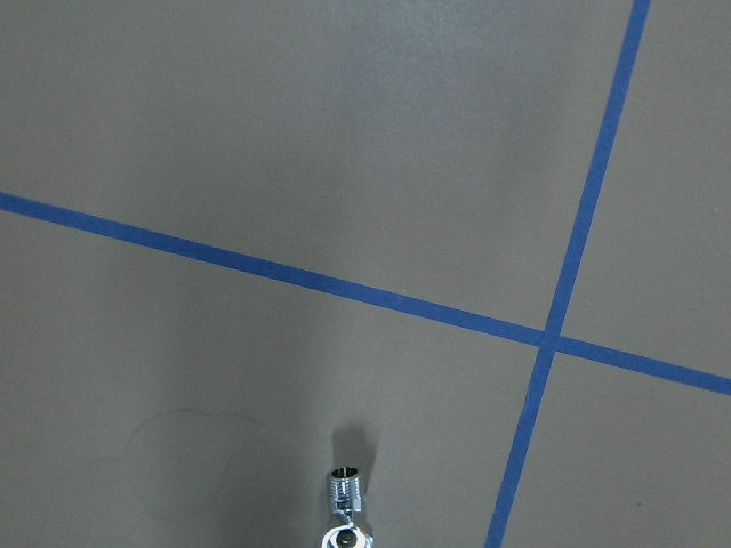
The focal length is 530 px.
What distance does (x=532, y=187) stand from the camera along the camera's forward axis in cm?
31.7

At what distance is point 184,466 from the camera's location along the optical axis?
31.7 cm

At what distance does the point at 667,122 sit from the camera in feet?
1.042

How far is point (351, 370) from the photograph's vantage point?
1.044 ft

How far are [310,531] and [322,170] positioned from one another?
21.9 cm

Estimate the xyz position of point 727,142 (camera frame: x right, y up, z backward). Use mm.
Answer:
(220, 79, -319)

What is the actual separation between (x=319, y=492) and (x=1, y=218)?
0.250 m

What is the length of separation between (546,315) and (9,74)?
1.146 feet

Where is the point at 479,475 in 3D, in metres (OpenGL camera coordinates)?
(0.069, -0.124, -0.322)

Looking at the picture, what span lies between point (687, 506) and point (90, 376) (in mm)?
373

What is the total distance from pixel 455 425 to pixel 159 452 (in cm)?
17.9

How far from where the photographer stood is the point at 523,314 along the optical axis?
1.048 ft

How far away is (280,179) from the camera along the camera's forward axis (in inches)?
12.34

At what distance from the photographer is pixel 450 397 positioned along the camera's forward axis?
0.320m

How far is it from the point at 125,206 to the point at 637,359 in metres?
0.322

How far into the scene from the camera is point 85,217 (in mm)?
311

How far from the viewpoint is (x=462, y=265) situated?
1.042 feet

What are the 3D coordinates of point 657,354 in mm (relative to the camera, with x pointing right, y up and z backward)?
(178, -50, -322)
